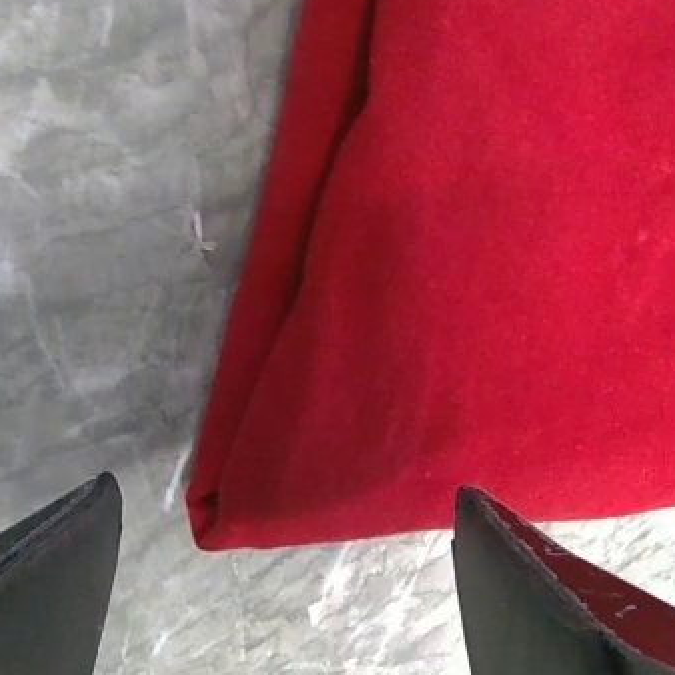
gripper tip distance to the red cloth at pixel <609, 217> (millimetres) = 100
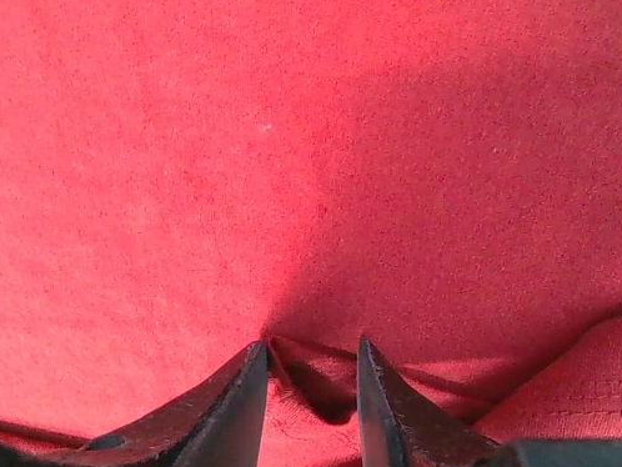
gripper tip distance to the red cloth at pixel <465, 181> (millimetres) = 68
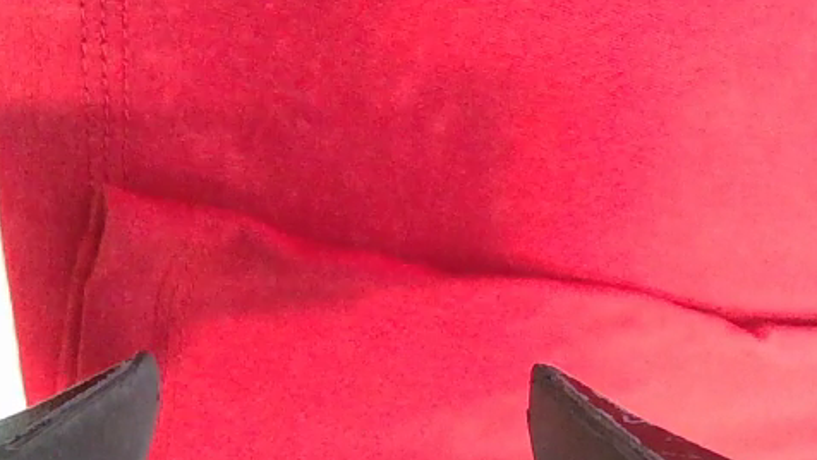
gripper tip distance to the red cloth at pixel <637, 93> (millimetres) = 102
